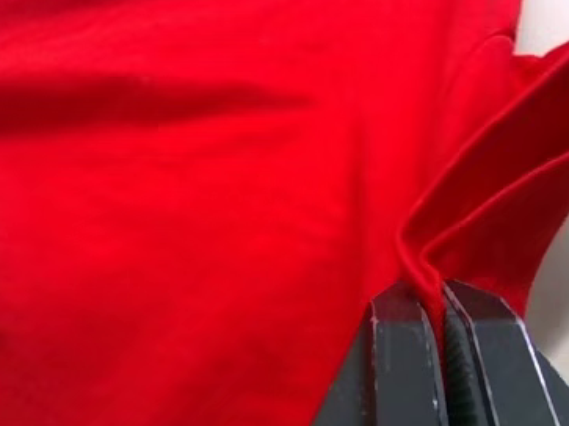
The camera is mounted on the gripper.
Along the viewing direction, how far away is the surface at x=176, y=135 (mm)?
Roughly 188 mm from the viewpoint.

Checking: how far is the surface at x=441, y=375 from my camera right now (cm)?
7.3 cm.

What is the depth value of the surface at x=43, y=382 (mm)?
That's 146 mm.

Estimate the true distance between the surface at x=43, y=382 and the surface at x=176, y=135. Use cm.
7.8 cm

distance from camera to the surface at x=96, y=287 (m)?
I'd estimate 0.159 m.

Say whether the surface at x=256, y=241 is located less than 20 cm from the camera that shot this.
yes

